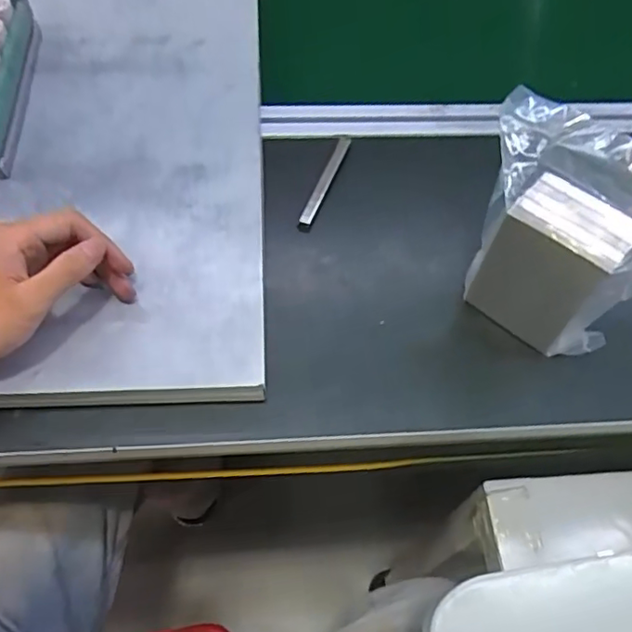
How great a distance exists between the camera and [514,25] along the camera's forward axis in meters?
1.096

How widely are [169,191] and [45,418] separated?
7.97 inches

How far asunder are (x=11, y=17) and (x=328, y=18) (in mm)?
634

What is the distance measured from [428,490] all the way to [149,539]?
50.4 cm

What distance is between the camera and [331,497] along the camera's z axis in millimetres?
1042

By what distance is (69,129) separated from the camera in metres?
0.510

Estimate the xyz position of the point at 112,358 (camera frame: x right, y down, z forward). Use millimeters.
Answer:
(-139, 30, 398)

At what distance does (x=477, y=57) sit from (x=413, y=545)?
95.5 centimetres

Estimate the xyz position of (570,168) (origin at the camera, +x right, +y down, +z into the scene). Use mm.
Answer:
(165, -95, 382)

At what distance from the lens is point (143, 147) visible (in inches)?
19.55

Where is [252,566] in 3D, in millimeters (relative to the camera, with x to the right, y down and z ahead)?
(-114, 456, 1034)

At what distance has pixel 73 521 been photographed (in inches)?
21.73

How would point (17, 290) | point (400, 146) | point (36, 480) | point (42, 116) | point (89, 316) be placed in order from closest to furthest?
point (17, 290)
point (89, 316)
point (36, 480)
point (42, 116)
point (400, 146)

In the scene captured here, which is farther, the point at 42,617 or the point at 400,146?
the point at 400,146

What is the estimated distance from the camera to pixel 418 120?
581mm

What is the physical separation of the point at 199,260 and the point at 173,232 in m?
0.035

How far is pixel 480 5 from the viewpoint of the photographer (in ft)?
3.387

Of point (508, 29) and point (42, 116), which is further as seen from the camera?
point (508, 29)

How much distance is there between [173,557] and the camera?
102.4 cm

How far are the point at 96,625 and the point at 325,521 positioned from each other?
56.9 centimetres

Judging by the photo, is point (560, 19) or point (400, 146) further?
point (560, 19)

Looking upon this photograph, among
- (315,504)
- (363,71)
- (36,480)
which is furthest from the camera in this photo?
(363,71)

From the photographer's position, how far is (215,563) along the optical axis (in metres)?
1.030
